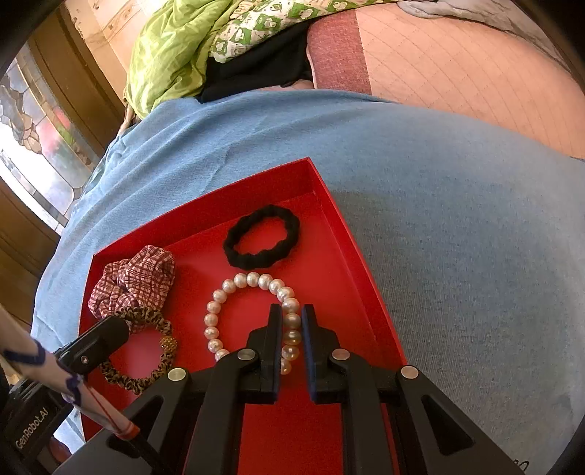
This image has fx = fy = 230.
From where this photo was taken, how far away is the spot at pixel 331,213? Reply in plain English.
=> Maybe 143 mm.
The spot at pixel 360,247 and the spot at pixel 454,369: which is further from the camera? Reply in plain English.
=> I think the spot at pixel 360,247.
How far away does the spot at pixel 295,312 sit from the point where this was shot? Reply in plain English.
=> Roughly 129 mm.
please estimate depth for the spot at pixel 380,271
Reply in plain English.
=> Depth: 136 mm.
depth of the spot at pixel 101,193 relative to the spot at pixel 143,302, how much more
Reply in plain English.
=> I'd say 170 mm.
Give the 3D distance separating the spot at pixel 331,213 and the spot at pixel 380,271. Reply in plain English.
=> Roughly 50 mm in a straight line.
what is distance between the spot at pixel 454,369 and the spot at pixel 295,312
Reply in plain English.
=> My estimate is 106 mm.
